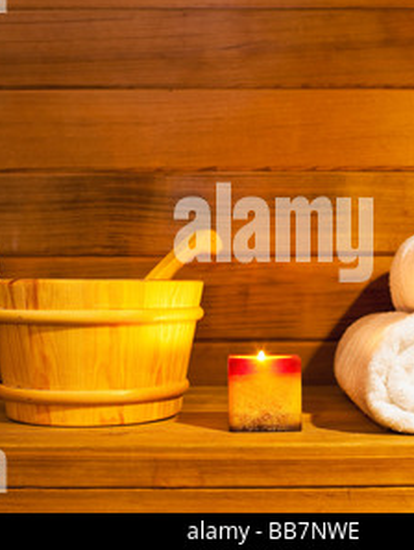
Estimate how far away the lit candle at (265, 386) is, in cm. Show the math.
Edges: (264, 352), (264, 431)
Actual size ≈ 9.0 cm
Size in pixels = 431 − 352 = 79 px
Focal length ≈ 660 px
Depth = focal length × actual size / size in pixels = 660 × 9.0 / 79 = 75.2 cm
